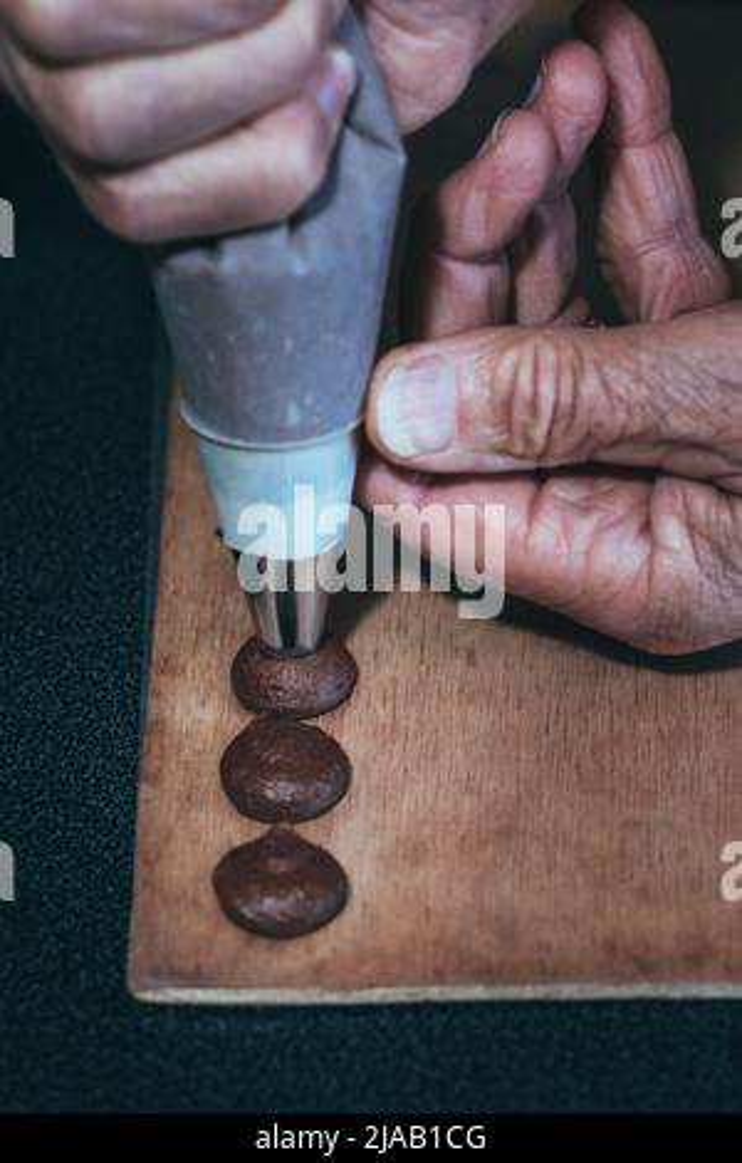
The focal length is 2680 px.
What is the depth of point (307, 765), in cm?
59.2
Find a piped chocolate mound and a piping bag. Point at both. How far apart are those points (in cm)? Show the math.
Piped chocolate mound: pixel (280, 887), depth ≈ 56.7 cm
Piping bag: pixel (288, 360), depth ≈ 52.2 cm
Difference in the image plane ≈ 10.8 cm
Depth difference = 56.7 − 52.2 = 4.5 cm
Straight-line distance = √(difference in the image plane² + depth difference²) = √(10.8² + 4.5²) = 11.7 cm
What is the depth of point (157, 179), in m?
0.493
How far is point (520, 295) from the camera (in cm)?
65.4
